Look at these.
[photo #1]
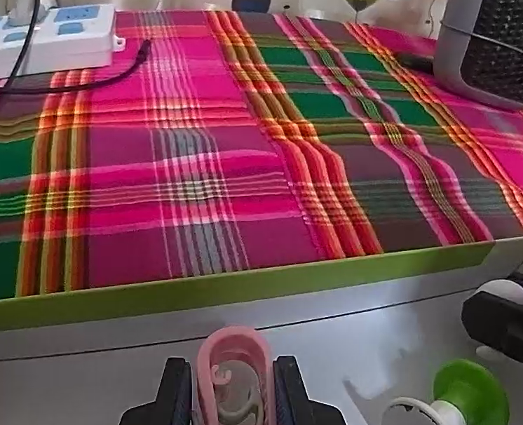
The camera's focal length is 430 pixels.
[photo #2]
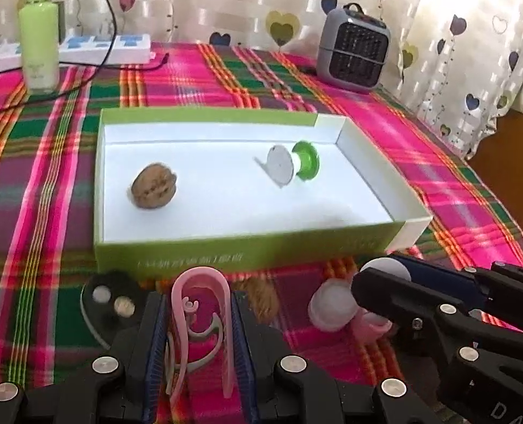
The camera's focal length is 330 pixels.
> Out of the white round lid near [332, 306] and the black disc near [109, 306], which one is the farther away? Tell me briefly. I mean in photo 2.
The white round lid lies farther out.
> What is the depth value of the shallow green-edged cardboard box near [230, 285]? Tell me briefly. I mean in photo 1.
About 12.9 centimeters from the camera.
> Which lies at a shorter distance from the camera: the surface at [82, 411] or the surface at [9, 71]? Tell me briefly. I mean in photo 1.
I'd say the surface at [82, 411].
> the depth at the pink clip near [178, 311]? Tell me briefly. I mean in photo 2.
The camera is 10.9 centimeters from the pink clip near [178, 311].
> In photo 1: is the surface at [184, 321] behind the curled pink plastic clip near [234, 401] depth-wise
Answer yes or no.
Yes
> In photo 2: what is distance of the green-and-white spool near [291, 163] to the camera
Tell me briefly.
I'd say 25.0 centimeters.
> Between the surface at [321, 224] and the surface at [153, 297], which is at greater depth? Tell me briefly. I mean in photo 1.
The surface at [321, 224], by depth.
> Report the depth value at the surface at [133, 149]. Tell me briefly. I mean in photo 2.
Somewhere near 26.0 centimeters.
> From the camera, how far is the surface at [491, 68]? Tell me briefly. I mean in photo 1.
It's about 31.6 centimeters away.
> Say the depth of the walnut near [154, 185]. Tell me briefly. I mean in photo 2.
Its depth is about 20.4 centimeters.
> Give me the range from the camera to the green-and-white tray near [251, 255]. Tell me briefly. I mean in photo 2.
It's roughly 19.1 centimeters from the lens.
